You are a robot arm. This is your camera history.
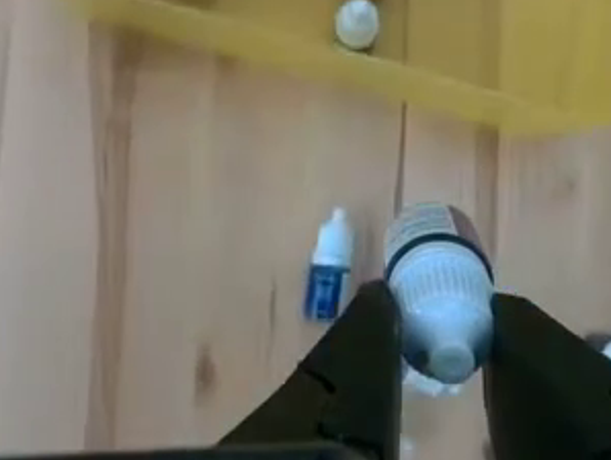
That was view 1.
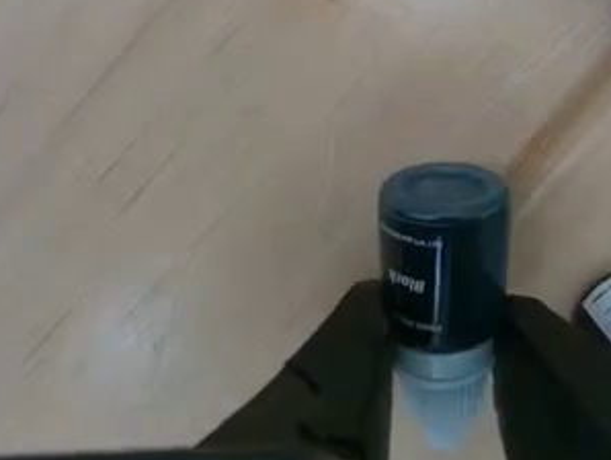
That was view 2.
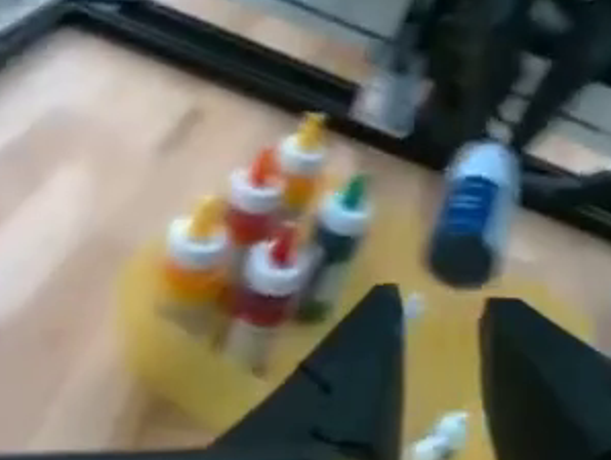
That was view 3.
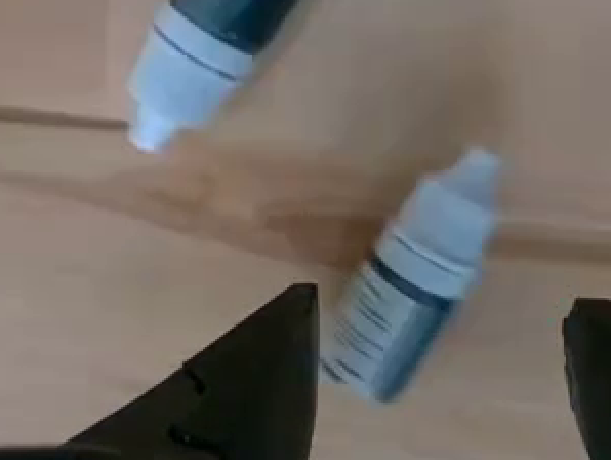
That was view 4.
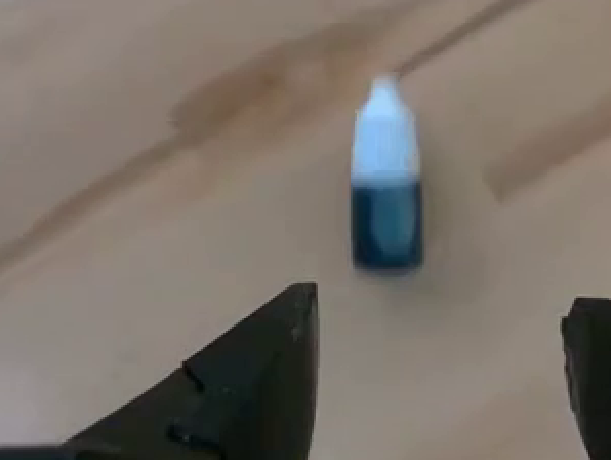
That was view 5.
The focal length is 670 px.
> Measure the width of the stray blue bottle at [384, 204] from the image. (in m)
about 0.017 meters
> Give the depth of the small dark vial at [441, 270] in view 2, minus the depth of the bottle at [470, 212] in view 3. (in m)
-0.068 meters
